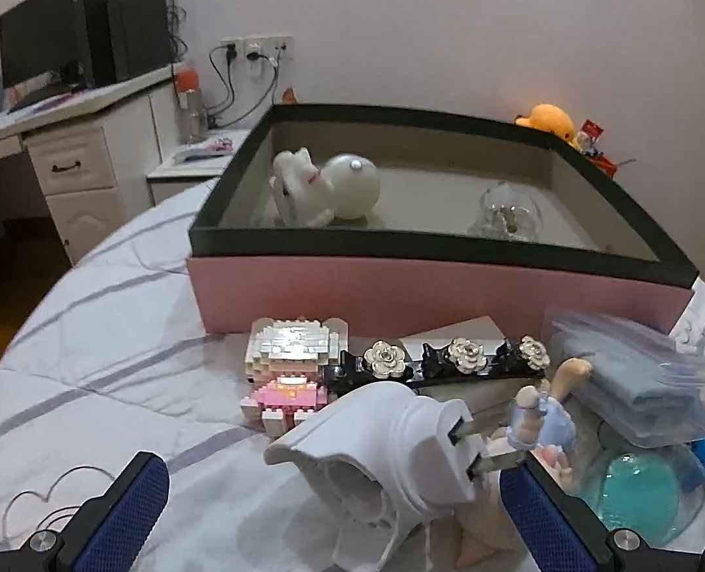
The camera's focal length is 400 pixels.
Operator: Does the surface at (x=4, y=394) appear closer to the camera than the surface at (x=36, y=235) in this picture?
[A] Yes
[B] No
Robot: [A] Yes
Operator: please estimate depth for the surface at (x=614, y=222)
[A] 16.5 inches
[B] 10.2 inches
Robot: [B] 10.2 inches
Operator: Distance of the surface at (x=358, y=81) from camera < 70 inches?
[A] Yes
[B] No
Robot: [A] Yes
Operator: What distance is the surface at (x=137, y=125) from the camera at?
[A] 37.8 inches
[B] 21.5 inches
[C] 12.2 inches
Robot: [A] 37.8 inches
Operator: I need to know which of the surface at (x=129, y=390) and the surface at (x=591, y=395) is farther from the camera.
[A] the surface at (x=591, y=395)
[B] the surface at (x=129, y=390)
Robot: [B] the surface at (x=129, y=390)
